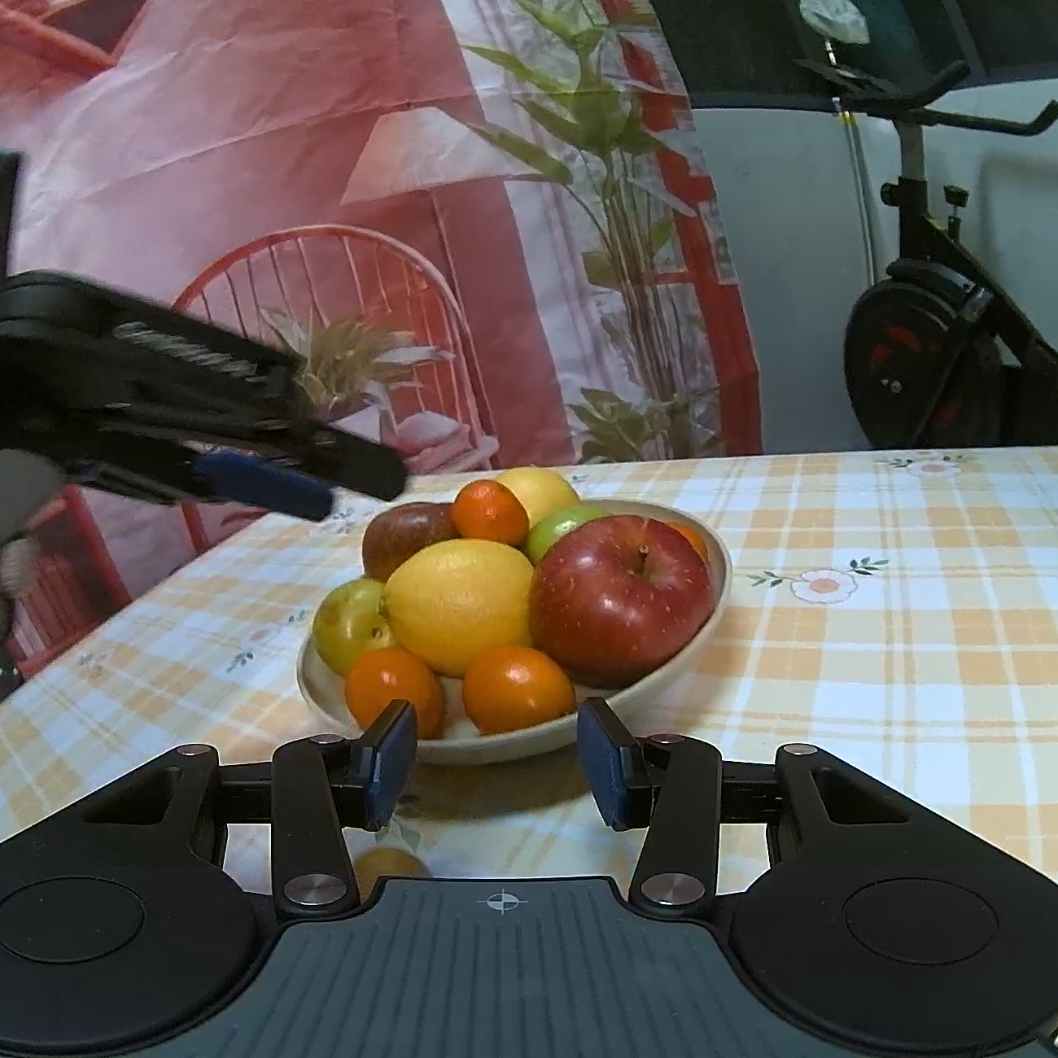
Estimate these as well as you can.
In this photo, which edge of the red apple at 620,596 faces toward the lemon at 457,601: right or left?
left
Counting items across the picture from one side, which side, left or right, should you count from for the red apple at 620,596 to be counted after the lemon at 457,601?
left
